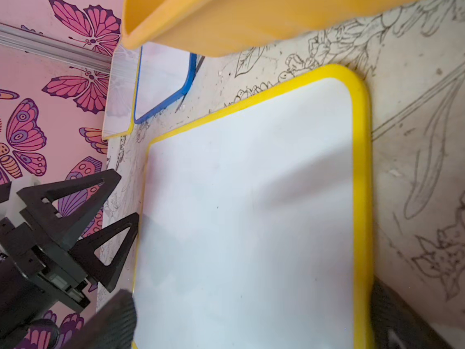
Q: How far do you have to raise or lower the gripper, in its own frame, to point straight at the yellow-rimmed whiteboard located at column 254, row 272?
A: Down: 3.7cm.
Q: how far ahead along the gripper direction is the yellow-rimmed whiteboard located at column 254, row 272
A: 4.5cm.
